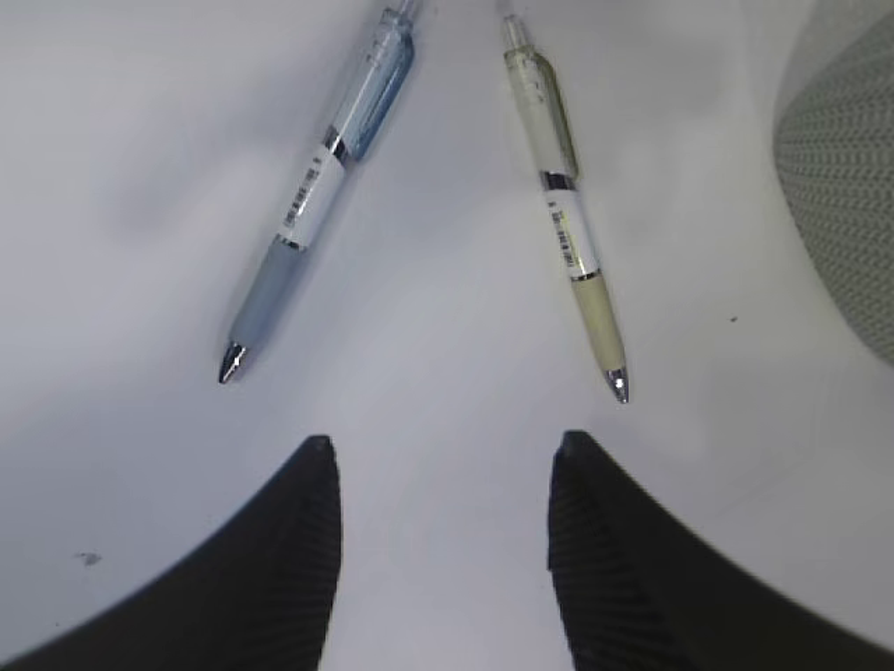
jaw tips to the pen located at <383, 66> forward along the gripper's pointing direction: 14 cm.
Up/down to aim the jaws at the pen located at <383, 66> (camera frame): Up.
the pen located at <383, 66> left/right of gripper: Left.
